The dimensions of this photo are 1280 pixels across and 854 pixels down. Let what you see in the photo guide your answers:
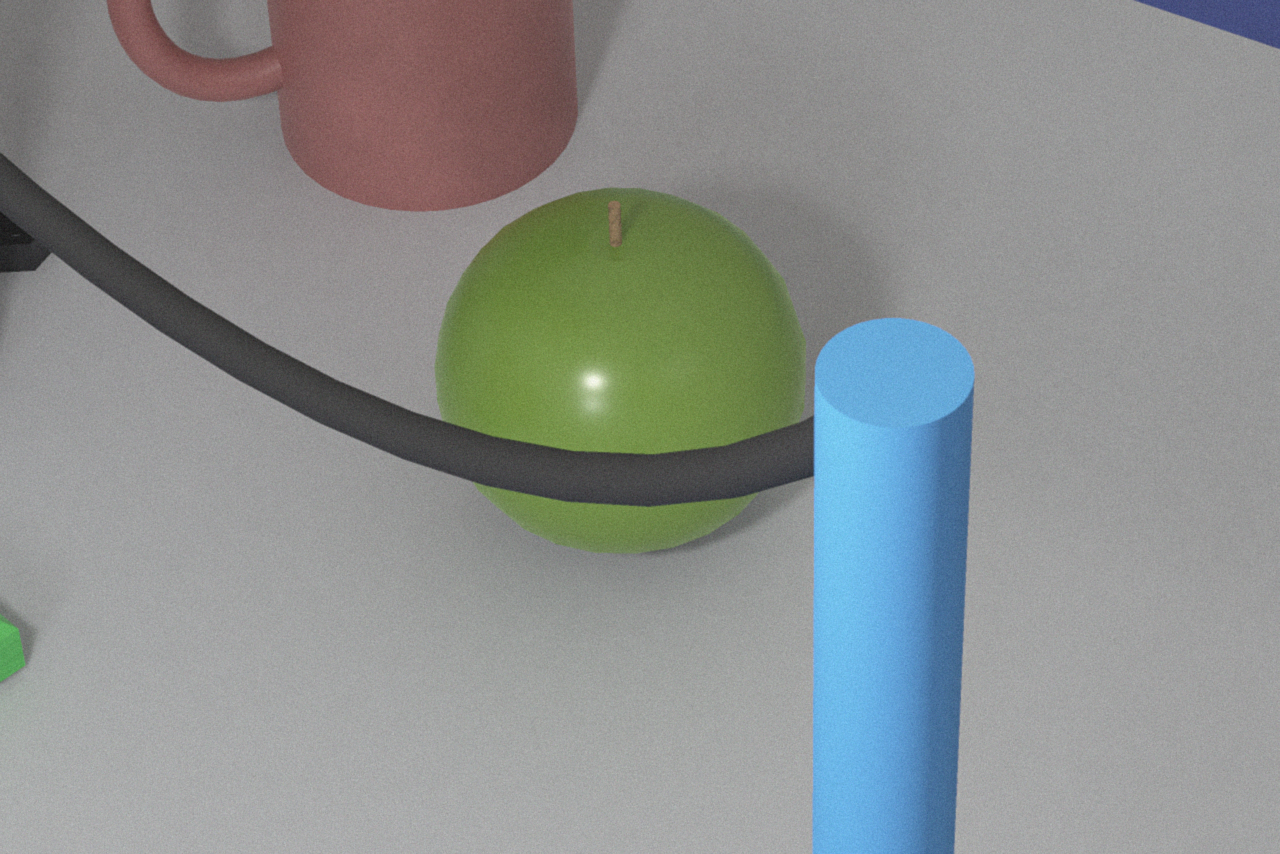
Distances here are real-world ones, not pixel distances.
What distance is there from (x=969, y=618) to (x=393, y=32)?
7.33 inches

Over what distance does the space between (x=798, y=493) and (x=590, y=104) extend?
13.8cm

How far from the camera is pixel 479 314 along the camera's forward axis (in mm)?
833

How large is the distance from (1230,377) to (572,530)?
159 millimetres

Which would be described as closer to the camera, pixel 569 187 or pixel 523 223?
pixel 523 223

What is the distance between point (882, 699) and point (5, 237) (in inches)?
19.52

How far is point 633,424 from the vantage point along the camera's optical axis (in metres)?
0.82

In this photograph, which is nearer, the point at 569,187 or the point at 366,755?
the point at 366,755

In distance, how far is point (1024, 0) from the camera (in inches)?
39.26

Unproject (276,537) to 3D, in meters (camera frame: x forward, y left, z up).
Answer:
(0.874, 0.077, -0.023)

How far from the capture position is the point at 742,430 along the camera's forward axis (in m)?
0.83

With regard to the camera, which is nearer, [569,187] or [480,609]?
[480,609]

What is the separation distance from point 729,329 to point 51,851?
17.0cm

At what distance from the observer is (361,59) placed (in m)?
0.92

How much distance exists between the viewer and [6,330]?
3.026 feet

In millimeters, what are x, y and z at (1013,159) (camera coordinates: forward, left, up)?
(955, -87, 62)

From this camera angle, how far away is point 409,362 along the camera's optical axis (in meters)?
0.91

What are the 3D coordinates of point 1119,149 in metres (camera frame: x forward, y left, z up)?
(0.957, -0.112, 0.065)

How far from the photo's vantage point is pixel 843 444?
1.467 ft

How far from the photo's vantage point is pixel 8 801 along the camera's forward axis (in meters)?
0.82

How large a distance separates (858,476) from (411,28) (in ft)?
1.56
